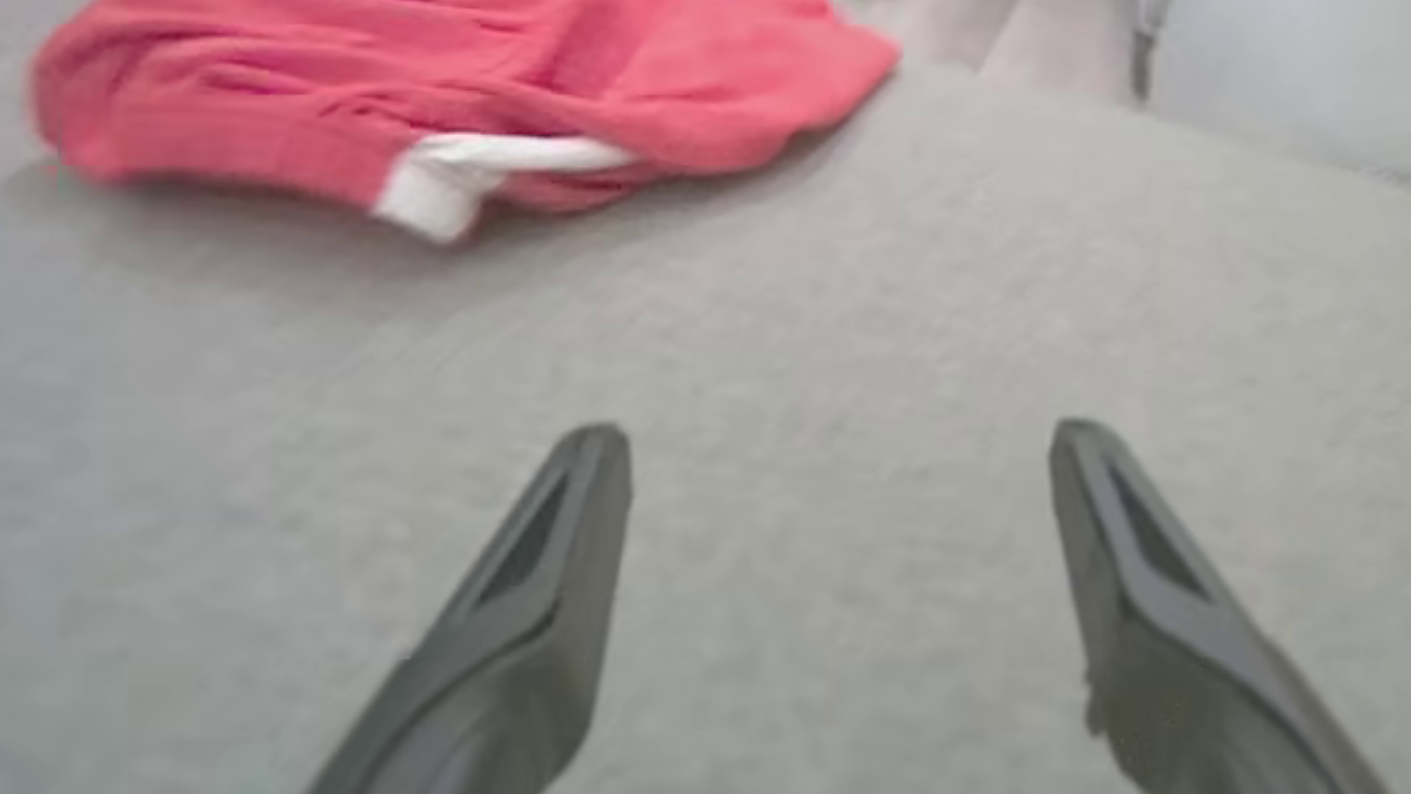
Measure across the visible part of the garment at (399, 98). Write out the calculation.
Physical span ≈ 25.7 cm
Endpoints: (29, 108), (878, 87)
Span in pixels = √((878 - 29)² + (108 - 87)²) = 849 px
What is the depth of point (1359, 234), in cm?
37.9
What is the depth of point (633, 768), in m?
0.17
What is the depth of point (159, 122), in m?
0.24
